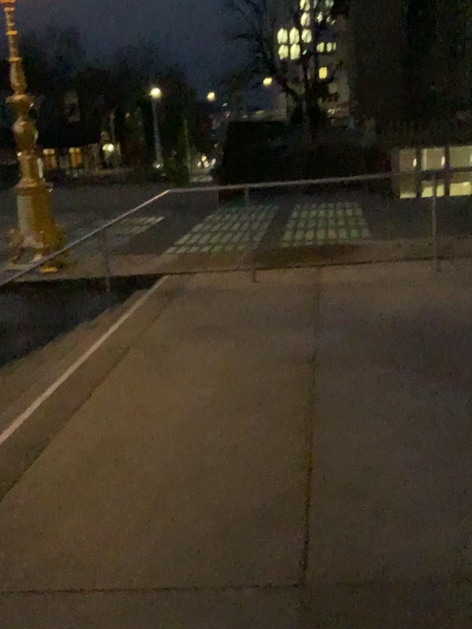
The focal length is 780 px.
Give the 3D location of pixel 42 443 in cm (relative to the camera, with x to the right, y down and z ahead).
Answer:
(-102, 69, 420)

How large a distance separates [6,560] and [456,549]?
5.57ft

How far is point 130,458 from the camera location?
12.8 feet

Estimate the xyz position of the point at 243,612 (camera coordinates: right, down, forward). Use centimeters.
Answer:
(3, 98, 259)

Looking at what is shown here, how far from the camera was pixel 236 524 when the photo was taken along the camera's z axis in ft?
10.4

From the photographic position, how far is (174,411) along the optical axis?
447 cm

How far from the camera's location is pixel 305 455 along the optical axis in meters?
3.77

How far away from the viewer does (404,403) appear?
14.1ft

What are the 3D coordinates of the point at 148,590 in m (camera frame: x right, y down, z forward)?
(-0.31, 0.97, 2.77)

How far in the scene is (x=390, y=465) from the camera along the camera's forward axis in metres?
3.56

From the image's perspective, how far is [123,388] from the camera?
16.2ft

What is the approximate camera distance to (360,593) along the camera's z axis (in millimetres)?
2622

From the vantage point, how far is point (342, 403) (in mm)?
4374
